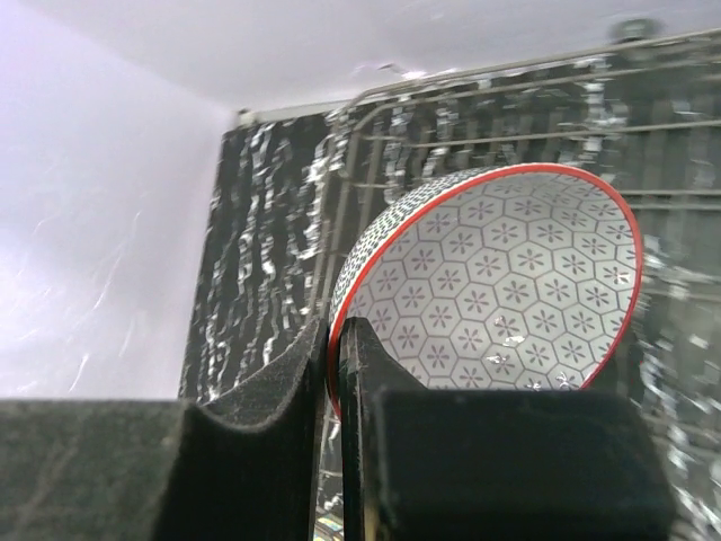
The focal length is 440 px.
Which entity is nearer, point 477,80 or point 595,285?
point 595,285

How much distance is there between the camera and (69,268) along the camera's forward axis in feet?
2.083

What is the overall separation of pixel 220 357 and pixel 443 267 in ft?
1.922

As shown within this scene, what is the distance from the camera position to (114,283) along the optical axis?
687 millimetres

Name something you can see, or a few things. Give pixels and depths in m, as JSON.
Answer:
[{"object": "grey red-rimmed bowl", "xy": [507, 282], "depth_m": 0.190}]

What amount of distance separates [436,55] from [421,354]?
0.417 metres

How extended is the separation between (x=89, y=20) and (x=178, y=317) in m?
0.457

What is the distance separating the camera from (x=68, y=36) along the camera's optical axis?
587 mm

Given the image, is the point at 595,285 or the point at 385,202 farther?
the point at 385,202

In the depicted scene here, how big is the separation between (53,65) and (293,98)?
31.9 cm

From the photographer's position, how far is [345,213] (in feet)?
1.913

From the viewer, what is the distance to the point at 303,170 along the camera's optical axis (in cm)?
64.4

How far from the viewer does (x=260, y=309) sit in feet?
2.149

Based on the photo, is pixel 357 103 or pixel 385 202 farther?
pixel 357 103

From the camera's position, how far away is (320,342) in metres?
0.128

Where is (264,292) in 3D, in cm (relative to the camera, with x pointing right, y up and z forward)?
(-14.4, -2.6, 65.5)

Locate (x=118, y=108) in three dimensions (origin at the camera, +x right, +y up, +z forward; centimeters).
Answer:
(-35.9, 24.5, 64.9)

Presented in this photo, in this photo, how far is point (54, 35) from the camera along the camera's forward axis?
1.890ft
